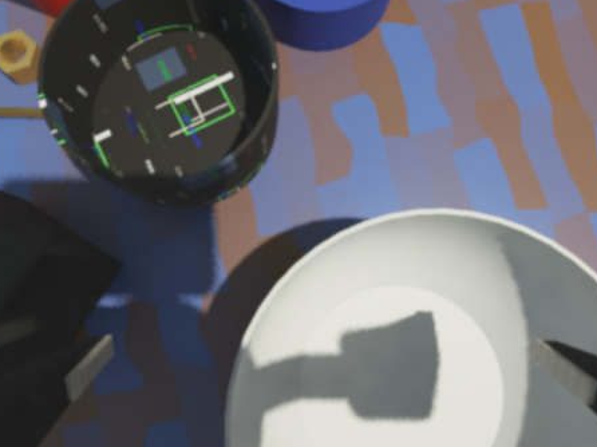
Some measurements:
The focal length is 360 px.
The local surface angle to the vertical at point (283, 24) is 0 degrees.
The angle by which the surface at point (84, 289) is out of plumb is 0 degrees.
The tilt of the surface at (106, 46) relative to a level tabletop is 88 degrees.
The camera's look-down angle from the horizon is 79 degrees.
